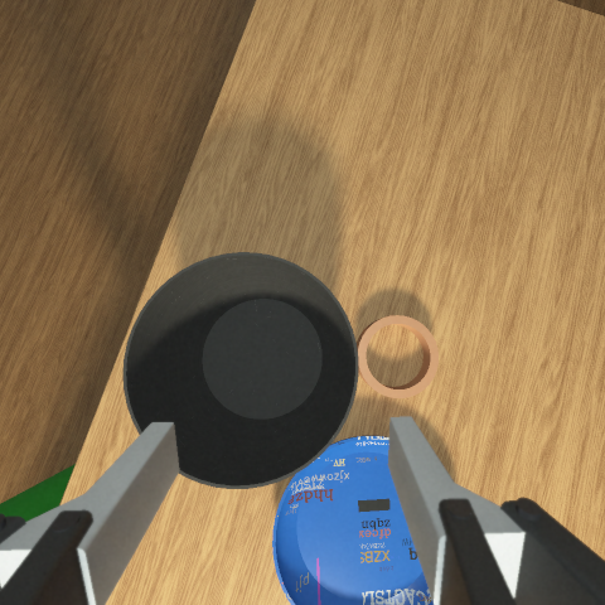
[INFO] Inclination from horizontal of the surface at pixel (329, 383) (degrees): 75
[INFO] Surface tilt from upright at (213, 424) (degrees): 15
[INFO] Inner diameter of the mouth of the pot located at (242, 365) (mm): 187
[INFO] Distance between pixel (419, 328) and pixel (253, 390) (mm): 209
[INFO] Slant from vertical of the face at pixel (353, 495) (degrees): 90
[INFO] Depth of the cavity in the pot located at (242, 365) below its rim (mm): 124
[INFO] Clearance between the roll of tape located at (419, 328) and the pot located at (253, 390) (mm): 29
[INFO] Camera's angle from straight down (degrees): 7
